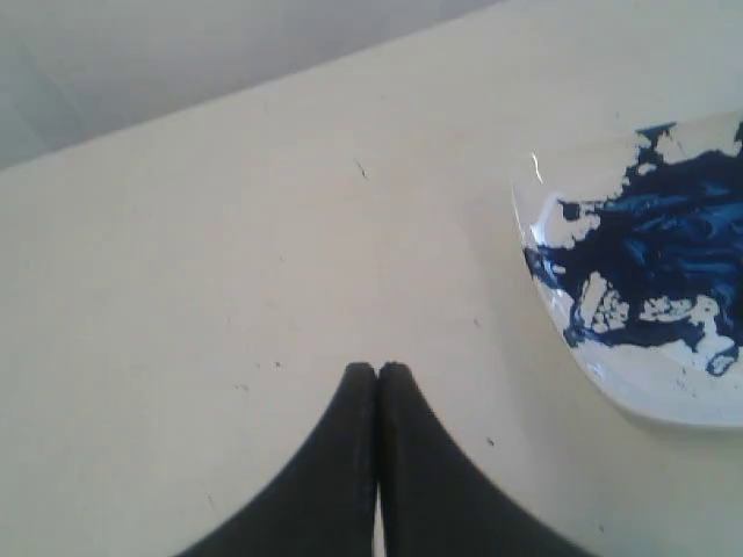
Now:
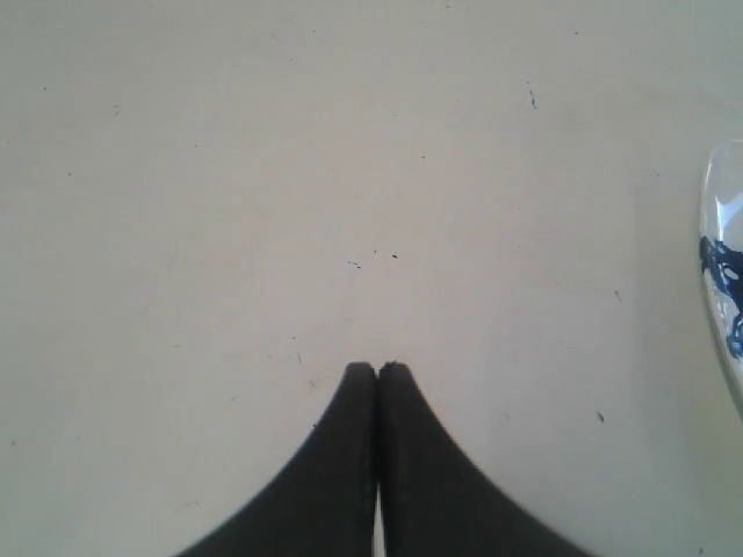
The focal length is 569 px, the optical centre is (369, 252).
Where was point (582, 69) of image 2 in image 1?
[396, 128]
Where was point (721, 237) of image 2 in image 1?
[542, 240]
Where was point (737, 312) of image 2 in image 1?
[572, 302]
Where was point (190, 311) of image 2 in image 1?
[103, 498]
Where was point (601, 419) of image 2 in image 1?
[492, 444]
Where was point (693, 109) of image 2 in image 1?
[494, 133]
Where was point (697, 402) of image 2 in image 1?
[561, 395]
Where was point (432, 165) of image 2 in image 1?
[292, 264]
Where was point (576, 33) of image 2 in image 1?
[383, 97]
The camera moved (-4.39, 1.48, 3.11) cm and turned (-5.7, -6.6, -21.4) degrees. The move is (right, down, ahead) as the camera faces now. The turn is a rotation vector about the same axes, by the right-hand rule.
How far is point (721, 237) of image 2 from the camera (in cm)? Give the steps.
Match in image 1: (542, 240)
Lens distortion: small
With the camera's turn undone = (542, 240) rotated by (5.7, 6.6, 21.4) degrees = (618, 262)
Parallax in x = 618 - 721 = -103 px
Pixels from centre = 618 - 369 = 249 px
Depth = (focal length * move right - pixels from centre * move ahead) / parallax = (569 * (-4.39) - 249 * 3.11) / (-103) = (-2497.91 - 774.39) / (-103) = -3272.3 / (-103) = 31.8 cm
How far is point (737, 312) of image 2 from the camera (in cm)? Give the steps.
Match in image 1: (572, 302)
Lens distortion: small
With the camera's turn undone = (572, 302) rotated by (5.7, 6.6, 21.4) degrees = (622, 333)
Parallax in x = 622 - 737 = -115 px
Pixels from centre = 622 - 369 = 253 px
Depth = (focal length * move right - pixels from centre * move ahead) / parallax = (569 * (-4.39) - 253 * 3.11) / (-115) = (-2497.91 - 786.83) / (-115) = -3284.74 / (-115) = 28.6 cm
